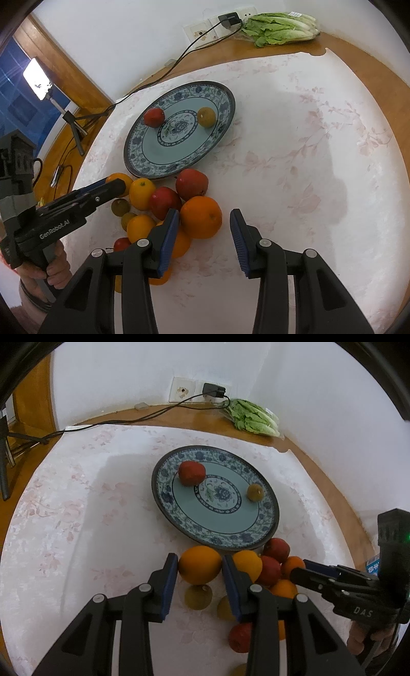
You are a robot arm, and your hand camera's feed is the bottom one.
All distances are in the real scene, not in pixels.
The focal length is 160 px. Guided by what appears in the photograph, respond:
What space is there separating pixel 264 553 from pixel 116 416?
1.383 ft

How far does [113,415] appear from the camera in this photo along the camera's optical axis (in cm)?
29.2

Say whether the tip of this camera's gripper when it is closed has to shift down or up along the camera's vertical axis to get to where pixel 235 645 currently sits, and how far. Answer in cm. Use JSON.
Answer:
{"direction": "down", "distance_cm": 7.3}

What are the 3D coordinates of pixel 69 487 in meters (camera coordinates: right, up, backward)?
(-0.171, 0.040, -0.154)

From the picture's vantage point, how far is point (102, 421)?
0.813ft

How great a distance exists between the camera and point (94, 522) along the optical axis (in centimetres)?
14.3

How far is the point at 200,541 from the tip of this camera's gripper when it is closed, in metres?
0.019

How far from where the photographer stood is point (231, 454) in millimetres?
246

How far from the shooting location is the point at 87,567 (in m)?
0.117

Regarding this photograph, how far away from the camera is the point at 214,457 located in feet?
0.796

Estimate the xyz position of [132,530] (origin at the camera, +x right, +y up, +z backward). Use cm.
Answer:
(-6.8, -1.3, -15.2)

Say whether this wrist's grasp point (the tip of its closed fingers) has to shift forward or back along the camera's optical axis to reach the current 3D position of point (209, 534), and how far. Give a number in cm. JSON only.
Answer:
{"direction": "forward", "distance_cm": 3.5}

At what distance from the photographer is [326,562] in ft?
0.659

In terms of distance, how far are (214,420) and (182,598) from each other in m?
0.435

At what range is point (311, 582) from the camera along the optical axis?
0.381ft

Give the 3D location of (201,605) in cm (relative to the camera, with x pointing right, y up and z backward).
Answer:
(0.3, -7.3, -11.5)

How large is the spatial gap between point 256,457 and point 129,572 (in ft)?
1.025

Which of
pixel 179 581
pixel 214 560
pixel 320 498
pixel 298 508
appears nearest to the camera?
pixel 214 560

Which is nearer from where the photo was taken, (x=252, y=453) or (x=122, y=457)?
(x=122, y=457)

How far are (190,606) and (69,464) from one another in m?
0.257

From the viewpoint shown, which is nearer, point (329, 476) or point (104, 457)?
point (104, 457)

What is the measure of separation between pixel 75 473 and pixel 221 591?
0.243m

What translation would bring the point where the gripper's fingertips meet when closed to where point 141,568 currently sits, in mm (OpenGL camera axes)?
(-53, -12, -4)

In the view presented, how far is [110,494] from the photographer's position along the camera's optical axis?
0.548ft

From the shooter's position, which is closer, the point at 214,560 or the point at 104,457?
the point at 214,560

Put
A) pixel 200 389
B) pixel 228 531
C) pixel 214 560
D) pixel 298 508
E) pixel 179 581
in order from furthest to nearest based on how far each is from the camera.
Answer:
pixel 200 389
pixel 298 508
pixel 228 531
pixel 179 581
pixel 214 560

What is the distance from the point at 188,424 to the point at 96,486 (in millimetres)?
263
